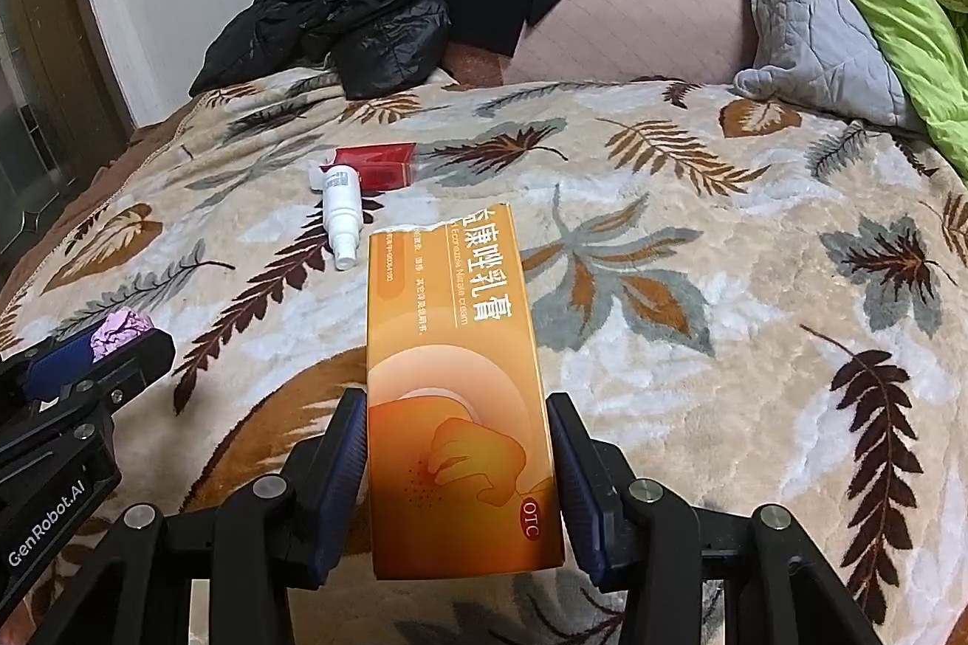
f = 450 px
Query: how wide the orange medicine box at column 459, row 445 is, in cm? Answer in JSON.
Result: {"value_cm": 4.4}
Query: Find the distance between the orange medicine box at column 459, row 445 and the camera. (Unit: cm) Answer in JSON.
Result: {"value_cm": 10.3}
